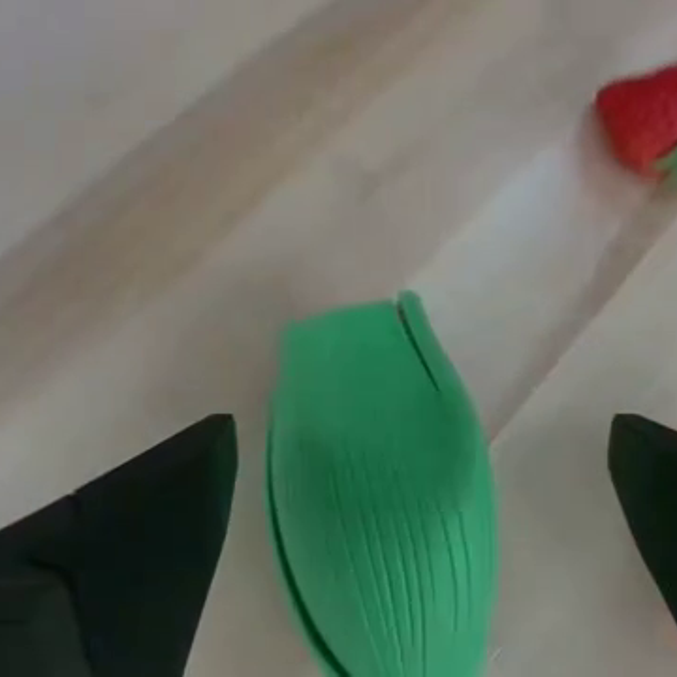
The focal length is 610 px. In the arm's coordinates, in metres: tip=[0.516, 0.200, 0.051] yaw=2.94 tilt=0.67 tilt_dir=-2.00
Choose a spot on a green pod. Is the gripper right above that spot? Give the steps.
Green pod: at (382, 523)
Spot straight below the gripper: (435, 444)
Offset right in the image ≈ -0.010 m
Offset up in the image ≈ -0.014 m
Image right, in the arm's axes = (cos(yaw), sin(yaw)) = (cos(2.94), sin(2.94)) = (-0.980, 0.200)
Image up, in the arm's axes = (-sin(yaw), cos(yaw)) = (-0.200, -0.980)
Move = offset right · image right + offset up · image up = -0.010 · (-0.980, 0.200) + (-0.014) · (-0.200, -0.980) = (0.013, 0.012) m
New position = tip + move = (0.516, 0.200) + (0.013, 0.012) = (0.529, 0.212) m
Length of the move = √(0.013² + 0.012²) = 0.018 m
Lined up (within 0.02 m)? 0.018 < 0.02, so yes
